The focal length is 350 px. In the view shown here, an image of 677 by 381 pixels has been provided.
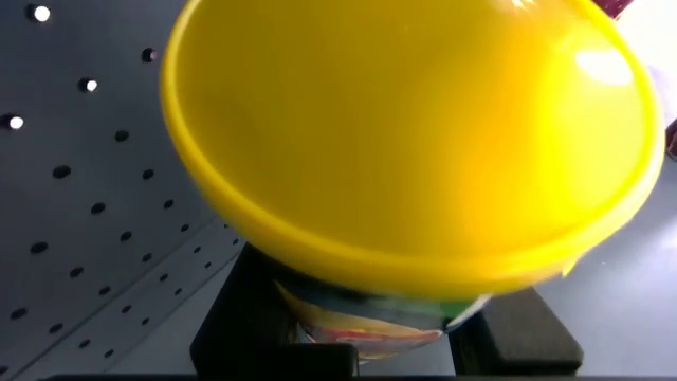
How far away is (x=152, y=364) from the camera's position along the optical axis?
21.9cm

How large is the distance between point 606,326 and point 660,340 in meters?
0.029

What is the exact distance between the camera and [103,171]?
16.9cm

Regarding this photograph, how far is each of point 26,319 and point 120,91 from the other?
0.123 m

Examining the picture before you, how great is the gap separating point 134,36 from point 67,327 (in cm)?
16.0

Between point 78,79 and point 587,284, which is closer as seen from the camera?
point 78,79

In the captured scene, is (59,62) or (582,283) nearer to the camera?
(59,62)

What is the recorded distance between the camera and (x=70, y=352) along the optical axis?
0.652 ft

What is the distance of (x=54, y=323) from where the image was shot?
0.183 meters

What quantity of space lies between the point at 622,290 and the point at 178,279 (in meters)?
0.302

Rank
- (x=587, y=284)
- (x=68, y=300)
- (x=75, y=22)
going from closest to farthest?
(x=75, y=22) < (x=68, y=300) < (x=587, y=284)

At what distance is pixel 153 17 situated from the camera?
0.157m

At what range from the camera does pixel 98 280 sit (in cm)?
19.1

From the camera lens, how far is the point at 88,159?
16.2 centimetres

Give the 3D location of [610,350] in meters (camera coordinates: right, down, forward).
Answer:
(0.167, 0.093, 0.210)

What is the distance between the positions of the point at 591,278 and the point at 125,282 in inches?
12.00

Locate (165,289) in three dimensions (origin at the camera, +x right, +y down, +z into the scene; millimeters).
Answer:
(-116, 62, 232)

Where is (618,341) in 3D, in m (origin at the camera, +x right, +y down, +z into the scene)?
(0.174, 0.089, 0.213)

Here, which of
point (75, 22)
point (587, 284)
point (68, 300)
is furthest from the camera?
point (587, 284)

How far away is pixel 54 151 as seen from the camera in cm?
15.0

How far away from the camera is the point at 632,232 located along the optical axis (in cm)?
26.0

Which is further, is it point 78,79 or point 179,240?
point 179,240

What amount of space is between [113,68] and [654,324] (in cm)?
33.7
